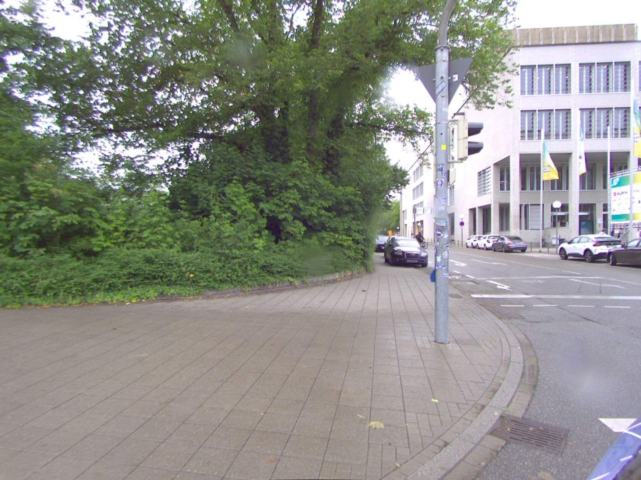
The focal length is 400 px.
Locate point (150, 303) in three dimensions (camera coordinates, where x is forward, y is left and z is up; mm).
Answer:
(8051, 3452, -1240)

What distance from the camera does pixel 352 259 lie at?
48.1ft

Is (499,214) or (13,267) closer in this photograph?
(13,267)

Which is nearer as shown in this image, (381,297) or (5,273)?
(5,273)

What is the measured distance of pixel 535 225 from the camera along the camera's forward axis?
144 feet

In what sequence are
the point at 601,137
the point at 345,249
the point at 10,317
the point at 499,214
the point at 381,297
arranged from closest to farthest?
1. the point at 10,317
2. the point at 381,297
3. the point at 345,249
4. the point at 601,137
5. the point at 499,214

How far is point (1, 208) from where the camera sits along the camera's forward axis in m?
7.82

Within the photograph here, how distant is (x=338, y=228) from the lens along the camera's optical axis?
43.4ft

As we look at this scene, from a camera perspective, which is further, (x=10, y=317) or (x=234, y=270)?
(x=234, y=270)

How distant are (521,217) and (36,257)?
45.9m

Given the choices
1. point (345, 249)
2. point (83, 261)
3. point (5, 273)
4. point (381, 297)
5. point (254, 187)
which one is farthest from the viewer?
point (345, 249)

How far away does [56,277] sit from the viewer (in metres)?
7.64

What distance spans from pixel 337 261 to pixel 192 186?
507 cm

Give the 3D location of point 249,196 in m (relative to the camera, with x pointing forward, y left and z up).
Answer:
(11.49, 2.06, 1.21)

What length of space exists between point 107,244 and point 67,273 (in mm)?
1051

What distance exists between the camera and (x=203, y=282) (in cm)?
909

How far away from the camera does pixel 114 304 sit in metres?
7.84

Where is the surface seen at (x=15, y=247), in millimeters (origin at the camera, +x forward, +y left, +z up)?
(7719, 5959, -129)

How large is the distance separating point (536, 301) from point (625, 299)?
197 centimetres

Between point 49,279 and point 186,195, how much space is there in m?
5.41

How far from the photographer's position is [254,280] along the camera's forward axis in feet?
32.4

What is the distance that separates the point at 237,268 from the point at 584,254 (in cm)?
2218

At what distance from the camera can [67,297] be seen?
7.62 meters
